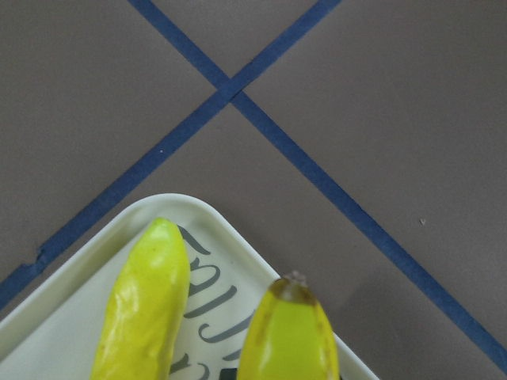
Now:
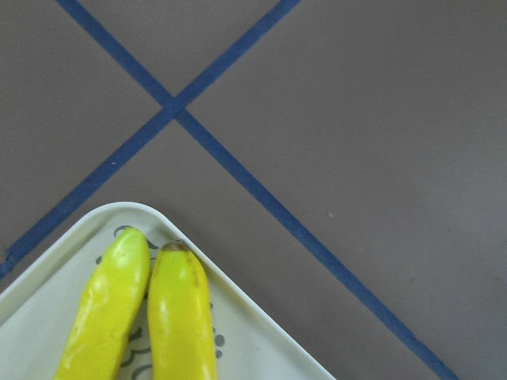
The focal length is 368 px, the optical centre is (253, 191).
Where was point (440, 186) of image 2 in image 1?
out of view
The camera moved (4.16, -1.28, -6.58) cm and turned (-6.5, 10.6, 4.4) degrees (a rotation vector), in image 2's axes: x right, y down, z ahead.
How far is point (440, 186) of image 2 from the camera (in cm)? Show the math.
Same point in image 1: out of view, so can't triangulate
Depth ~ 28.1 cm
